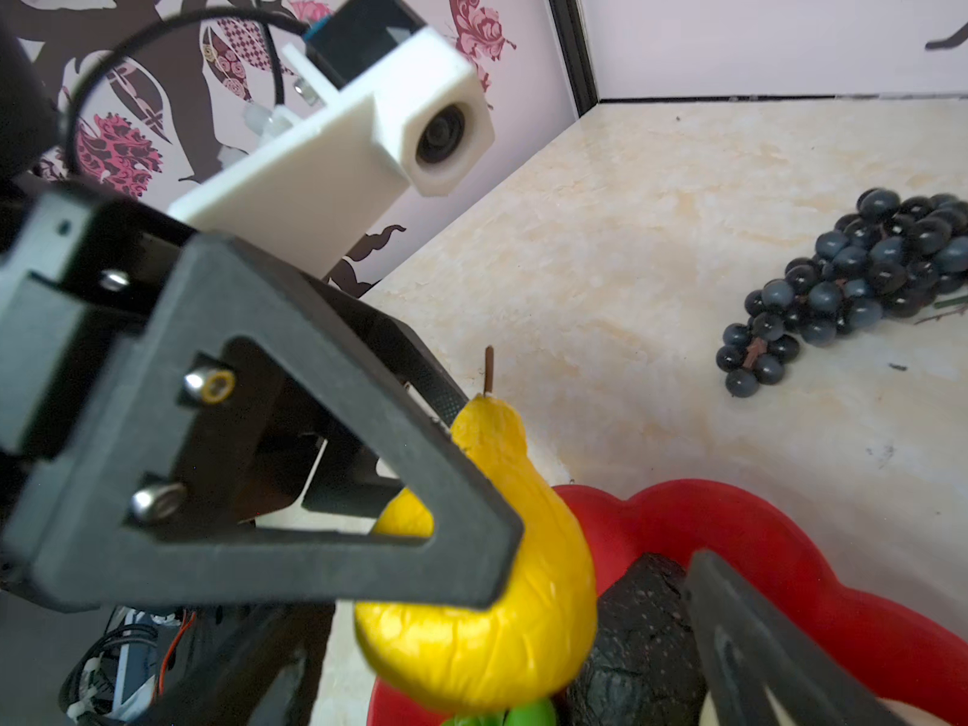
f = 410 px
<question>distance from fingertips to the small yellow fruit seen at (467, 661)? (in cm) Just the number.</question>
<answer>2.2</answer>
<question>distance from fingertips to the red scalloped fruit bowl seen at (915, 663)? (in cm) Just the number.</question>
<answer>15.4</answer>
